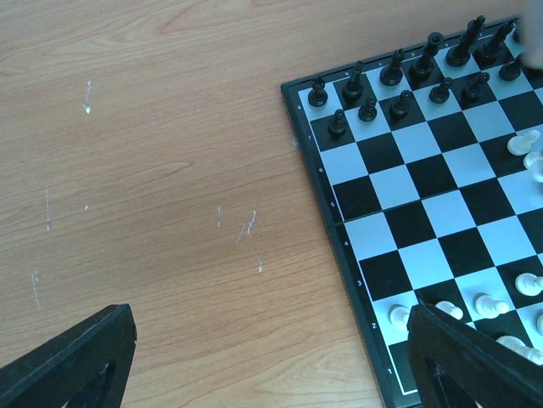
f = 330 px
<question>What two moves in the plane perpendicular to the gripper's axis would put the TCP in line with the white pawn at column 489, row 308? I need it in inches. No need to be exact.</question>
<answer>right: 6 inches; down: 4 inches</answer>
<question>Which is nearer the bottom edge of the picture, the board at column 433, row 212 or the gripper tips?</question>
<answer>the gripper tips</answer>
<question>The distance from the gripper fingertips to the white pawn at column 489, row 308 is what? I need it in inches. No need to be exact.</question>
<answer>8 inches</answer>
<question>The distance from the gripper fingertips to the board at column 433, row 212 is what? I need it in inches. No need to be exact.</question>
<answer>8 inches</answer>
